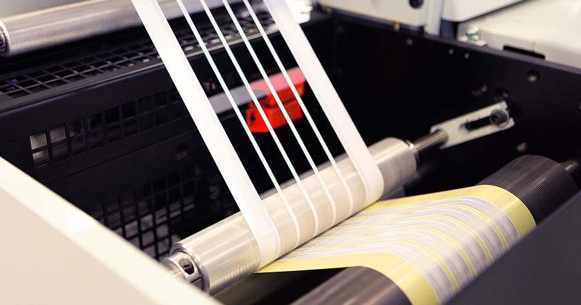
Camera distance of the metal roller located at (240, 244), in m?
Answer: ~1.12 m
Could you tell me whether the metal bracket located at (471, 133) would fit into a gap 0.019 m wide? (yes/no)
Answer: No
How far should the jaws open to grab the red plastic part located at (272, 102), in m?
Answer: ~0.08 m
